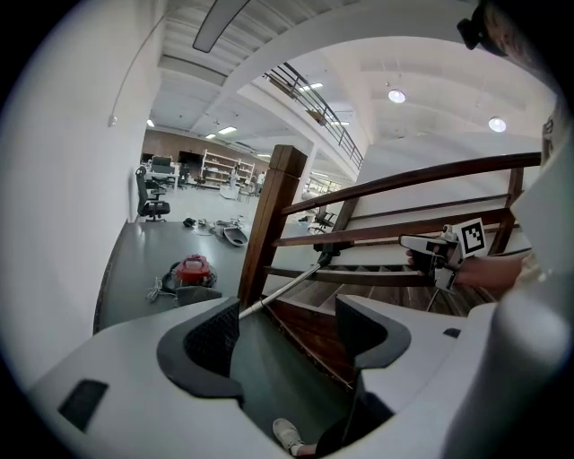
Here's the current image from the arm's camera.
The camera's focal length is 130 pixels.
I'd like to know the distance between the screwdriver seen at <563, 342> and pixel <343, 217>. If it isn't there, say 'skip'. skip
